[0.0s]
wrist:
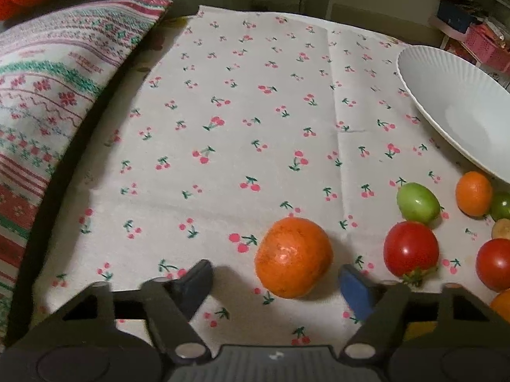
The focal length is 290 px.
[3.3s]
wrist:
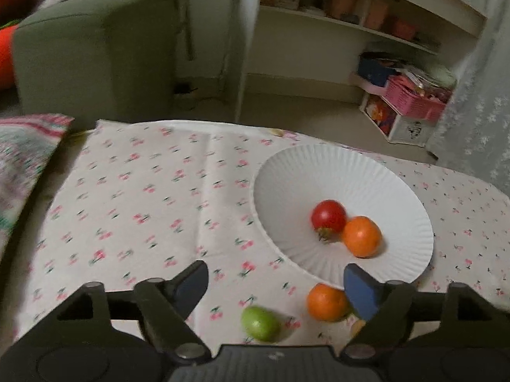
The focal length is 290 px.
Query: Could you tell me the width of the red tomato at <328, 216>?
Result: Approximately 3.9 centimetres
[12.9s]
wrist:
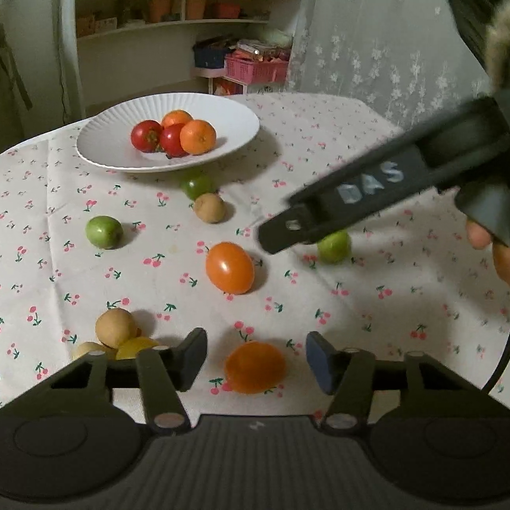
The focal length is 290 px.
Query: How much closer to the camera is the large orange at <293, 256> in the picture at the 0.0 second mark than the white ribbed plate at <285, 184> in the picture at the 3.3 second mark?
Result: 18.9 centimetres
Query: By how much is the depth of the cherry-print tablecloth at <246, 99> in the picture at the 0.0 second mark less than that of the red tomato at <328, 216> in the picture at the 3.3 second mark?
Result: 4.7 centimetres
